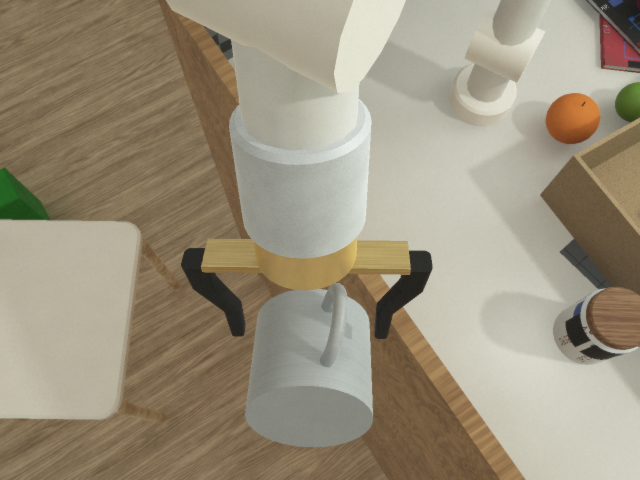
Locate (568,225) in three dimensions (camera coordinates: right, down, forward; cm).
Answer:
(35.4, -2.1, 83.1)

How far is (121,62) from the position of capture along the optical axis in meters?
2.06

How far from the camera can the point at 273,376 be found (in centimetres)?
39.6

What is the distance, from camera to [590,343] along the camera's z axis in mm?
696

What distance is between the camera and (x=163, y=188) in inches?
74.27

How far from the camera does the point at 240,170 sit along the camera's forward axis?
0.28m

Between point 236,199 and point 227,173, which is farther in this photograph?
point 236,199

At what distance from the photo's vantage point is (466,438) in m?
0.57

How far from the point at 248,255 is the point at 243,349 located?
1.40 meters

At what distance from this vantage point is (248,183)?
0.28 m

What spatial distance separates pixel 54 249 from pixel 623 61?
3.919 feet

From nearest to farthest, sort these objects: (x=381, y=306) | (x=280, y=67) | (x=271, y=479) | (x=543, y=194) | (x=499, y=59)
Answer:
(x=280, y=67), (x=381, y=306), (x=499, y=59), (x=543, y=194), (x=271, y=479)

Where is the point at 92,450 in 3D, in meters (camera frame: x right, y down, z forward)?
(-0.626, 0.579, 1.608)

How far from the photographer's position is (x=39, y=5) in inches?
84.37

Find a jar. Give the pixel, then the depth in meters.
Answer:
(599,326), 0.676 meters

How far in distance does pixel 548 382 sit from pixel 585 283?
0.15 m

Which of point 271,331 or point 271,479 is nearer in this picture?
point 271,331

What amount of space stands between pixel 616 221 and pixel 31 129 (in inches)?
72.85
